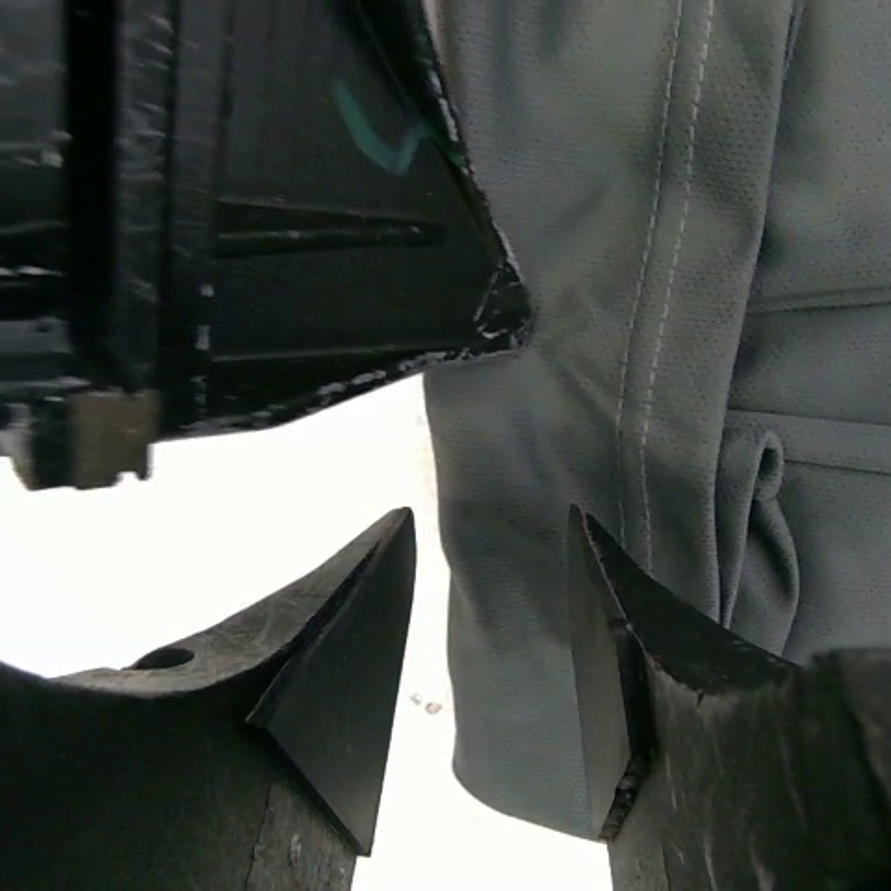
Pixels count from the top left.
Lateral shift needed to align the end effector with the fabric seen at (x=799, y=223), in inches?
Should be 2.4in right.
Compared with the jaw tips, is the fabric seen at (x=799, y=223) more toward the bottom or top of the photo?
The fabric seen at (x=799, y=223) is closer to the top edge than the jaw tips.
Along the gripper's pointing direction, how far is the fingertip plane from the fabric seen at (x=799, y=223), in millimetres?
That'd be 46mm.
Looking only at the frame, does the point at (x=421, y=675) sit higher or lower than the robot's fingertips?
The point at (x=421, y=675) is lower in the frame.
